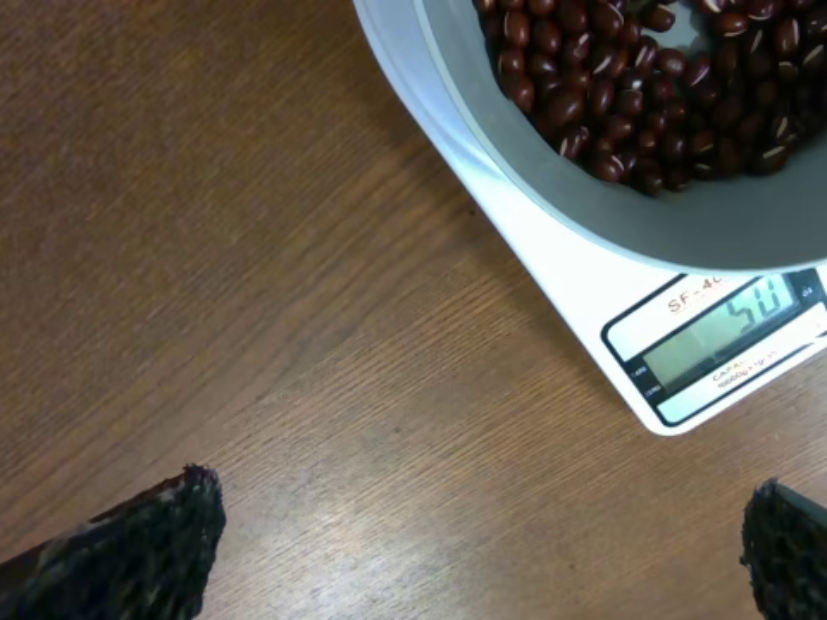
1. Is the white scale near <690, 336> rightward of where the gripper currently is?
yes
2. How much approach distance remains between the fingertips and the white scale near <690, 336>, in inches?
3.6 in
